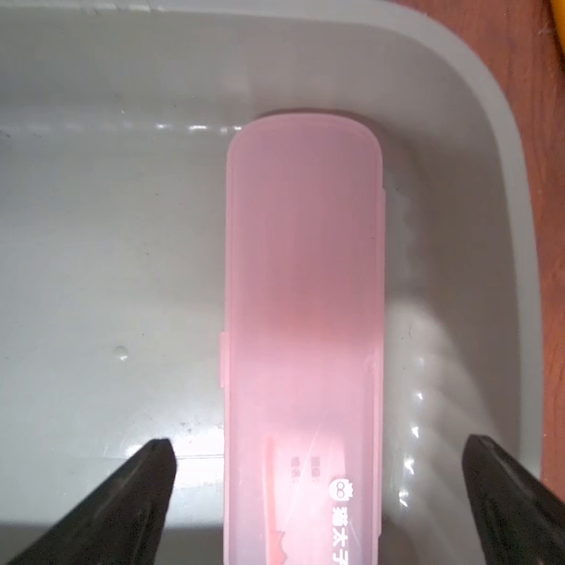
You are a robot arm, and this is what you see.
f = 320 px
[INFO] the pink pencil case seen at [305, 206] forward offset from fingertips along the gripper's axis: 0.064 m
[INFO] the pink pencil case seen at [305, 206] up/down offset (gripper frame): up 0.055 m
